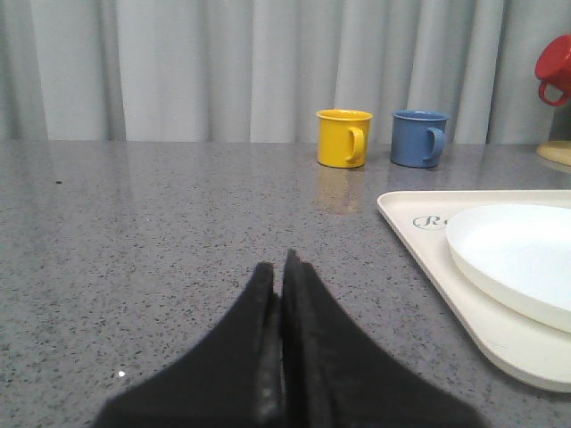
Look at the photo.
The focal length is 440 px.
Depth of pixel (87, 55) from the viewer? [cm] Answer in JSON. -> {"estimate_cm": 65.0}
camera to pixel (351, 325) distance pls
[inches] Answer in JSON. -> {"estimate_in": 3.3}
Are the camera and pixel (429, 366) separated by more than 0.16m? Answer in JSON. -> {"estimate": true}
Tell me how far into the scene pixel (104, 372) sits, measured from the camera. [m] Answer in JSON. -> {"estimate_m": 0.224}
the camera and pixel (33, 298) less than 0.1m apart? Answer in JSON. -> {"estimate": false}
